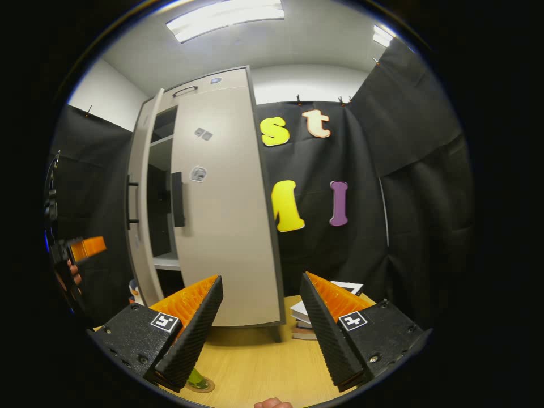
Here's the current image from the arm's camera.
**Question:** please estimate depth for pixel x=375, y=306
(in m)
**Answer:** 0.073

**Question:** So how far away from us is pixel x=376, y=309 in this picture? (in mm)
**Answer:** 70

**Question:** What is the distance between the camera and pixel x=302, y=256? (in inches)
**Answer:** 37.9

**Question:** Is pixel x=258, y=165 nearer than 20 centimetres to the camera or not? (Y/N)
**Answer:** N

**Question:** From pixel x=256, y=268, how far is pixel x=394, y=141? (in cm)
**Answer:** 104.4

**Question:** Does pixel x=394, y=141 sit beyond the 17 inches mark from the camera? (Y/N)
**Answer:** Y

